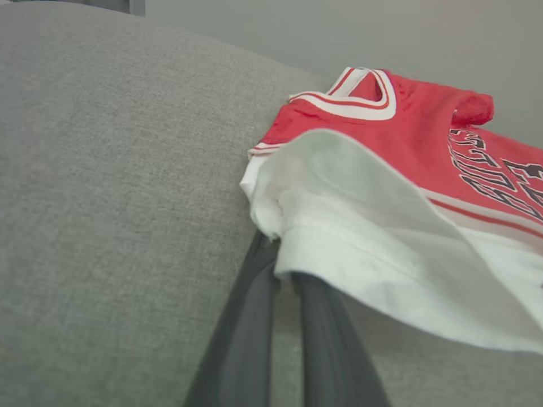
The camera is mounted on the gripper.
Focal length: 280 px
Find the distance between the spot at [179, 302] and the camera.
about 4.2 inches
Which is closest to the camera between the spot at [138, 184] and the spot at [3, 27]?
the spot at [138, 184]
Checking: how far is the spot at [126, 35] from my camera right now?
about 9.1 inches
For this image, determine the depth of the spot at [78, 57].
about 7.6 inches
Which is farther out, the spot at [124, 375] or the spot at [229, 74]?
the spot at [229, 74]
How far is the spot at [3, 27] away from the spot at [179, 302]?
about 10.5 inches
